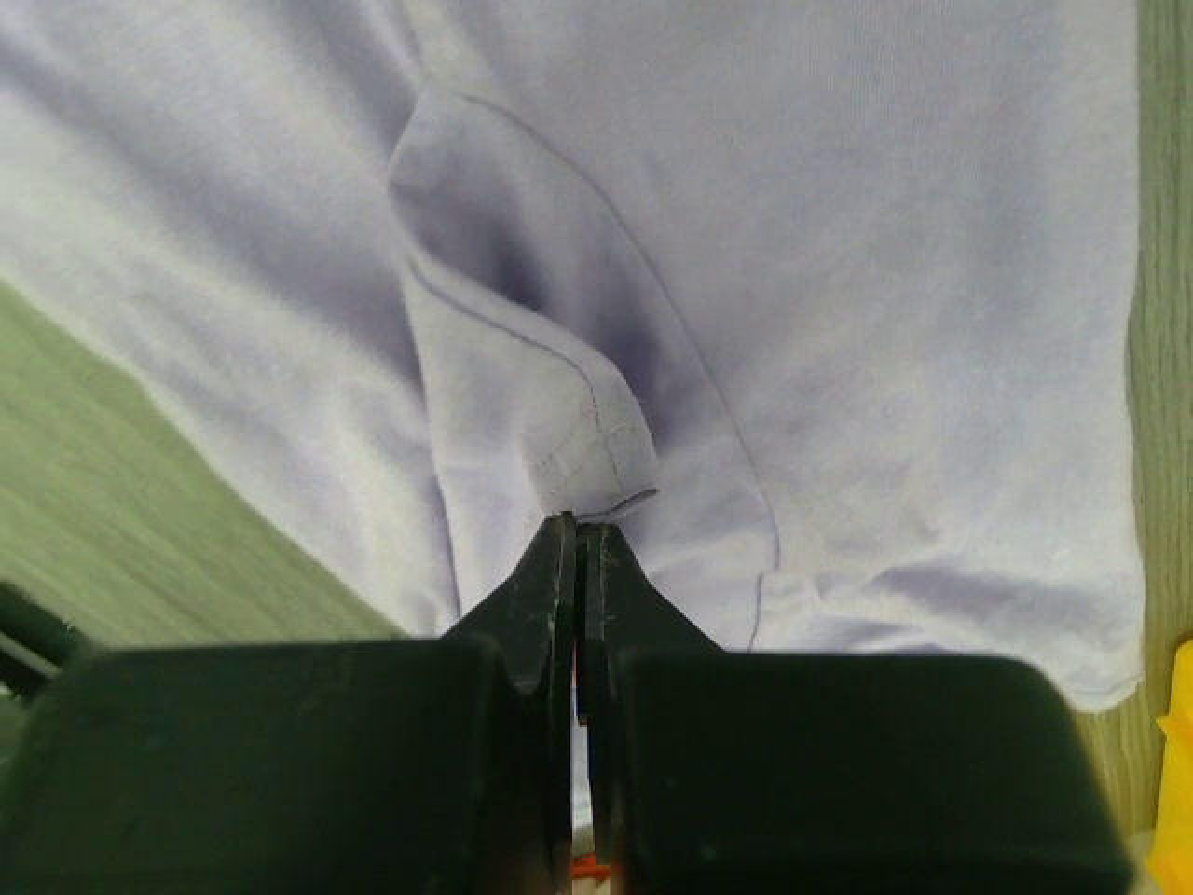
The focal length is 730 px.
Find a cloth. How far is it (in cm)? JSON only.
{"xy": [759, 284], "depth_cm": 16.3}
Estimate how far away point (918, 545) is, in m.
0.212
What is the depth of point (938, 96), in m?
0.140
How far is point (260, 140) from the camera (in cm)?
13.5
